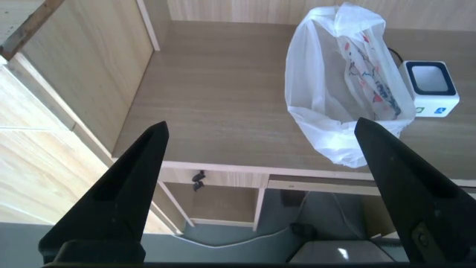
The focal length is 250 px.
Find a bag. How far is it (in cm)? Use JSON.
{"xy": [346, 86], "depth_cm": 52.8}
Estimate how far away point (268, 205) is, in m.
1.10
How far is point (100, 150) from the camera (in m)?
0.45
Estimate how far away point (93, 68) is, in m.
0.41
